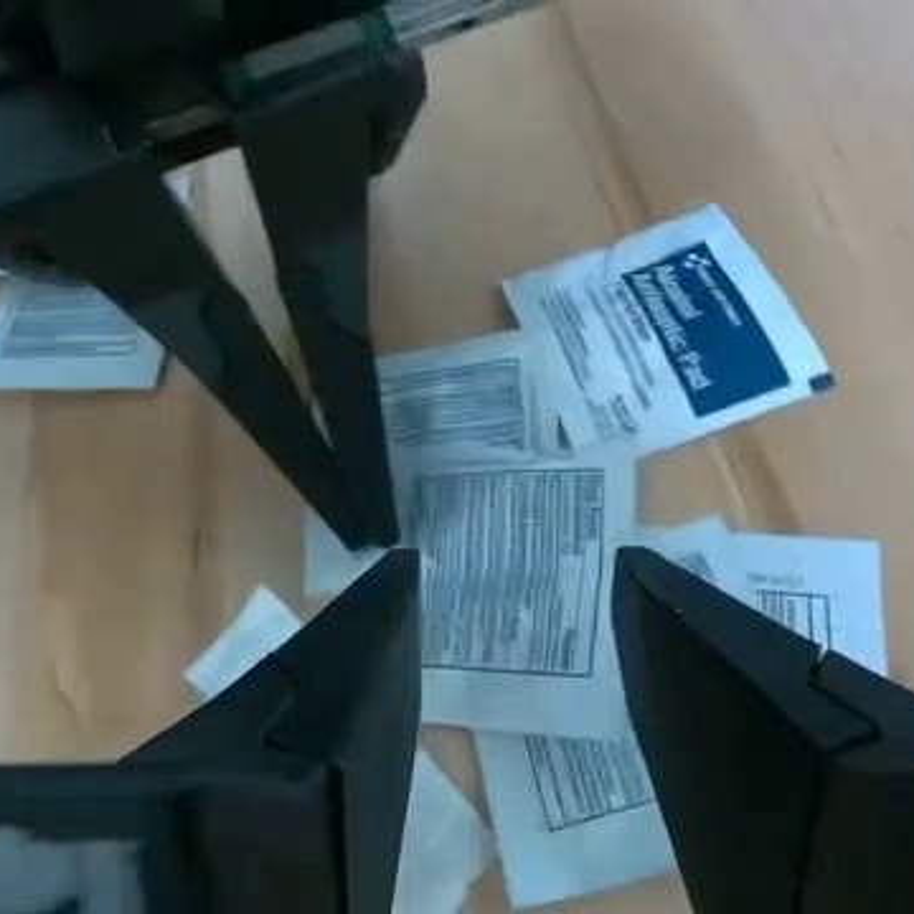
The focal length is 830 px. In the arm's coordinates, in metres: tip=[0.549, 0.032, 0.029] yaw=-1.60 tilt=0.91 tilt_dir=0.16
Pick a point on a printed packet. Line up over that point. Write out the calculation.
Printed packet: pixel (501, 572)
Where the gripper would land: (568, 664)
Offset right in the image ~ -0.010 m
Offset up in the image ~ 0.017 m
Image right, in the arm's axes = (cos(yaw), sin(yaw)) = (cos(-1.60), sin(-1.60)) = (-0.029, -1.000)
Image up, in the arm's axes = (-sin(yaw), cos(yaw)) = (1.000, -0.029)
Move = offset right * image right + offset up * image up = -0.010 * (-0.029, -1.000) + 0.017 * (1.000, -0.029) = (0.017, 0.010) m
Target = tip + move = (0.549, 0.032) + (0.017, 0.010) = (0.566, 0.042) m
Distance to move = sqrt(0.017**2 + 0.010**2) = 0.01972 m
Lined up before moving (within 0.02 m)? 0.01972 < 0.02, so yes
